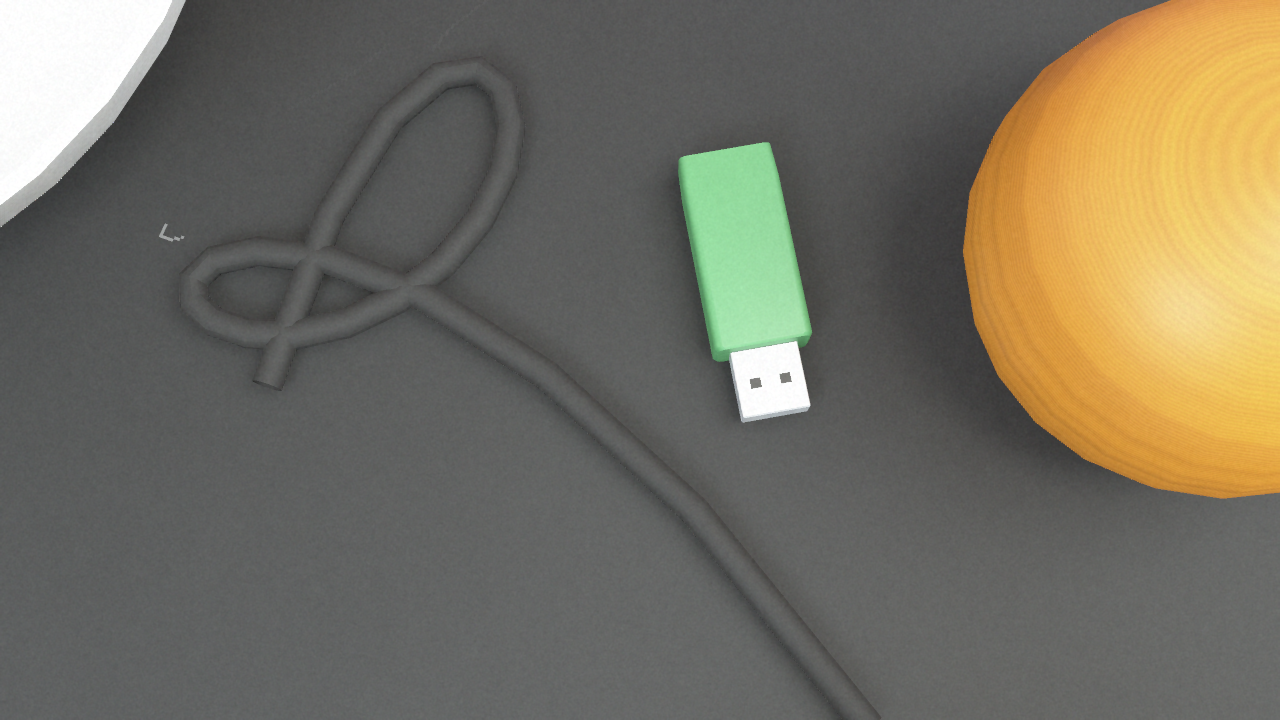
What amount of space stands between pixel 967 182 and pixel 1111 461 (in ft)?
0.225

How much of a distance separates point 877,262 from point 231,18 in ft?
0.429

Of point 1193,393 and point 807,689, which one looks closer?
point 1193,393

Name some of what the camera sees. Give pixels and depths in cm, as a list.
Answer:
- USB stick [748,276]: 25.3 cm

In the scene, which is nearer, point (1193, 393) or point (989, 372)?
point (1193, 393)

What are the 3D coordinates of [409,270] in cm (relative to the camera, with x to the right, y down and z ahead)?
(-4.1, -1.6, 26.0)

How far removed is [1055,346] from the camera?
0.682ft

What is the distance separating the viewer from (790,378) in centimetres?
25.1

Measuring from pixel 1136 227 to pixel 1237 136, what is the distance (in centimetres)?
1.8

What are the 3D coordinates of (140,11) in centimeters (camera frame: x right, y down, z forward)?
(-8.8, -6.1, 25.4)

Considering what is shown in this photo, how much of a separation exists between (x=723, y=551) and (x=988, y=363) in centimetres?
5.9

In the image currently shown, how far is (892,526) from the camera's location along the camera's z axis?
0.827 ft

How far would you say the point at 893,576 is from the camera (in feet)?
0.821

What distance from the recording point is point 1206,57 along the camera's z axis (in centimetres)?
20.0

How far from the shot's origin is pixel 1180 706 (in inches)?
9.63

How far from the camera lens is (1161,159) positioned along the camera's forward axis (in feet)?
0.643

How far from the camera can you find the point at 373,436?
0.842 ft
